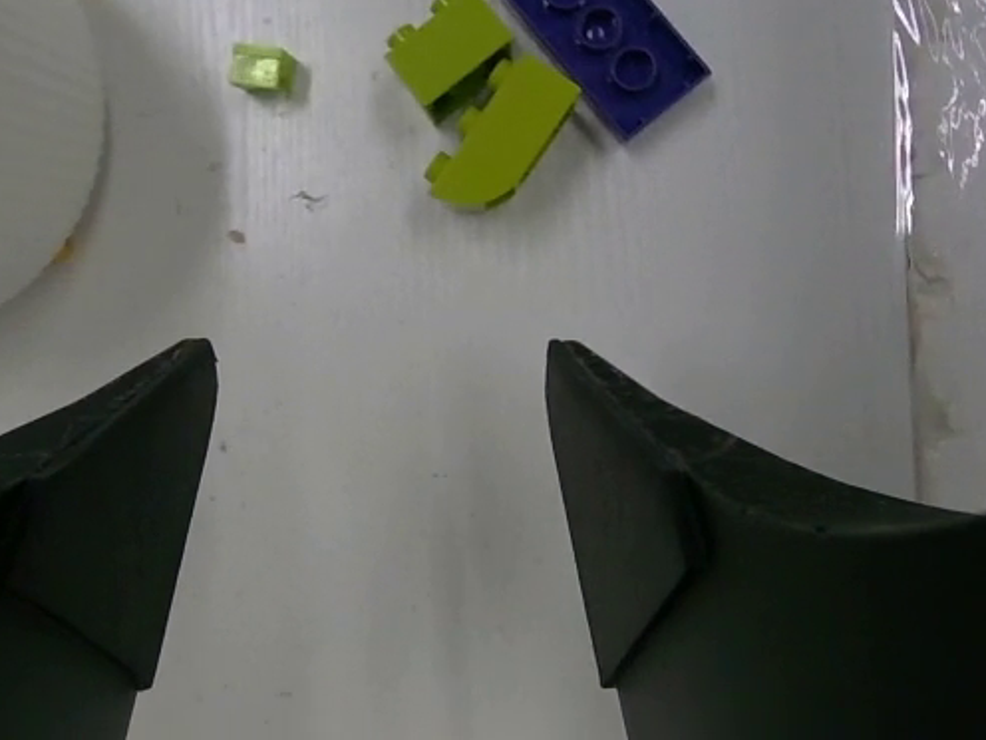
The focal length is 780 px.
What's the distance to the small lime lego at 261,68 from the camera position? Close to 241 mm.
Width of the tiny green lego at 442,58 greater than 63 mm? True or false? False
Checking: how far is the tiny green lego at 442,58 from my camera right now? I'd estimate 217 mm.
